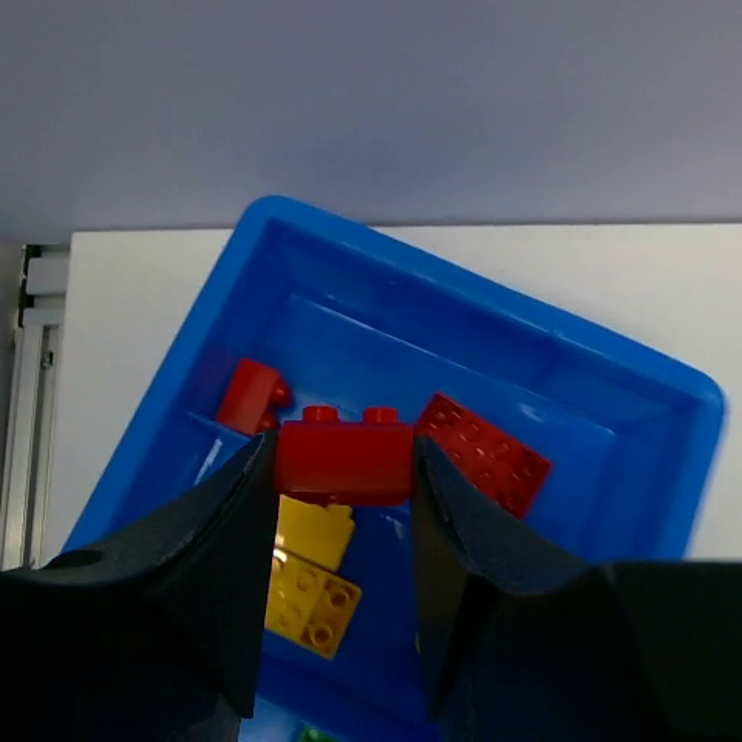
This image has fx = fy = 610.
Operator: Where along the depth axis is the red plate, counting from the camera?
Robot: Approximately 10.9 in.
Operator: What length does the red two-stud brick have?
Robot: 1.2 in or so.
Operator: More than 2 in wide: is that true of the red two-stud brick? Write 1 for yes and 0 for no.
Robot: 0
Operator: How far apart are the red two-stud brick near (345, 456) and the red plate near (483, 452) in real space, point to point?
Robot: ~6.1 in
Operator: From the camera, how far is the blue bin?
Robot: Close to 8.9 in.
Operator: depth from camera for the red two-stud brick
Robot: It's roughly 5.2 in from the lens.
